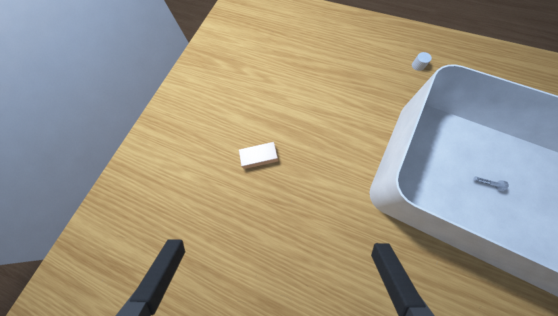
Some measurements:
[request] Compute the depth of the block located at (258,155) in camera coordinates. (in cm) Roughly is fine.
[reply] About 33 cm from the camera.
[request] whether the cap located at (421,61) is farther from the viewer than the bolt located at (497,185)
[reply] Yes
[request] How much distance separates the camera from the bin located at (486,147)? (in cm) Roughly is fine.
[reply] Somewhere near 32 cm.
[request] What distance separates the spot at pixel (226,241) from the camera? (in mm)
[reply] Looks like 309 mm.
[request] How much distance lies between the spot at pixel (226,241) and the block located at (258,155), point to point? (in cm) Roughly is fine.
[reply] It comes to 13 cm.
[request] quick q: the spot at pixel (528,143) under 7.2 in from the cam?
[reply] No
